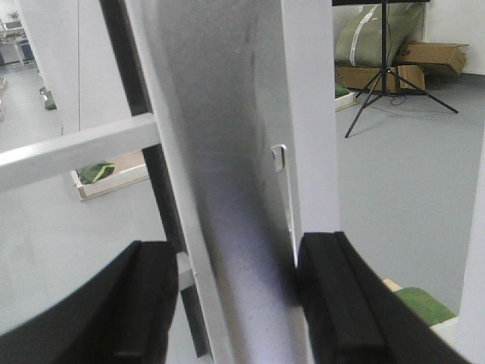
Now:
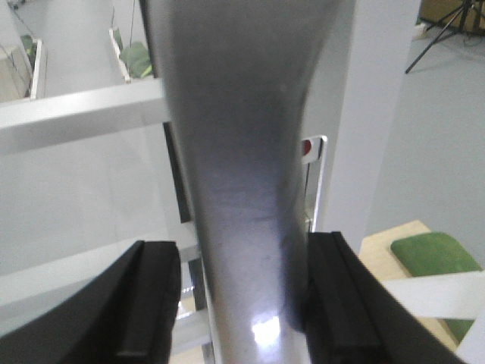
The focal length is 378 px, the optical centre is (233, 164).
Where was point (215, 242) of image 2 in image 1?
moved
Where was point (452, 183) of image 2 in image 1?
[410, 233]
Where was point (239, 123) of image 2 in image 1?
moved
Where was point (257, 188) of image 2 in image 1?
moved
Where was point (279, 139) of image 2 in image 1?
moved
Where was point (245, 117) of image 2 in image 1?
moved
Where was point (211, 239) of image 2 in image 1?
moved
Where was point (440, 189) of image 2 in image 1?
[400, 241]
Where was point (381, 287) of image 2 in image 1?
on the gripper
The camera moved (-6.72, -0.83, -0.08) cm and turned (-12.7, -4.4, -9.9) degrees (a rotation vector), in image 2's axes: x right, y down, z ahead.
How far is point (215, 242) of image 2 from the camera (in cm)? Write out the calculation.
Match in image 1: it moved, so can't triangulate
Depth ~ 9.0 cm
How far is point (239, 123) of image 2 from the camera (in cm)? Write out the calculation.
Match in image 1: it moved, so can't triangulate
Depth ~ 7.1 cm
